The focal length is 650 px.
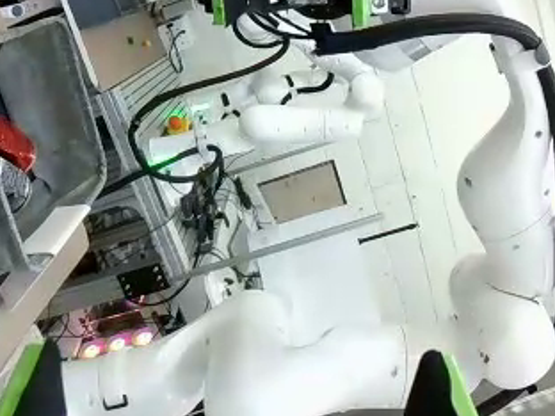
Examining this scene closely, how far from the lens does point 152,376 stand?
78.9cm

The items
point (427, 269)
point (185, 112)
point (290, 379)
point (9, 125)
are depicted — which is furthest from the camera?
point (427, 269)

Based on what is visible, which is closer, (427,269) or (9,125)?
(9,125)

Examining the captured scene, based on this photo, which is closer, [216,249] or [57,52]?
[57,52]

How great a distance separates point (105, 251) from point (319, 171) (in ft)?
5.16

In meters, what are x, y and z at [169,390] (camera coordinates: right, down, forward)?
(-0.133, 0.231, 0.785)

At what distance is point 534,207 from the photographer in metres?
0.65

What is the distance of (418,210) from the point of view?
149.17 inches

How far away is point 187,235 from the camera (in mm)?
2122

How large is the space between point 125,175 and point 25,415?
1.76m

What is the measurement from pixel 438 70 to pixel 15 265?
10.623 feet

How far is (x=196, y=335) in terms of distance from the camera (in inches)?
31.66

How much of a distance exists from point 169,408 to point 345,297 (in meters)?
1.78

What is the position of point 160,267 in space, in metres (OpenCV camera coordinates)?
(-0.369, 0.191, 2.027)

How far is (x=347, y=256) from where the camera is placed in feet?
8.67

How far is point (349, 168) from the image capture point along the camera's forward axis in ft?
12.26

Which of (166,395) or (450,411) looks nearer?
(450,411)

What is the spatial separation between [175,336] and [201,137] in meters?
1.38

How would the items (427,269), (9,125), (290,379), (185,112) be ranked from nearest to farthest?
(9,125) → (290,379) → (185,112) → (427,269)

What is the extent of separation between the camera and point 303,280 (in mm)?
2305

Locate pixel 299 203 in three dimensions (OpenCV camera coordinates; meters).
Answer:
(0.115, -0.023, 3.279)

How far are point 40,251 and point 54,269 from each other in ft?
0.56

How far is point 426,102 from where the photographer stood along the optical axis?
3560 mm
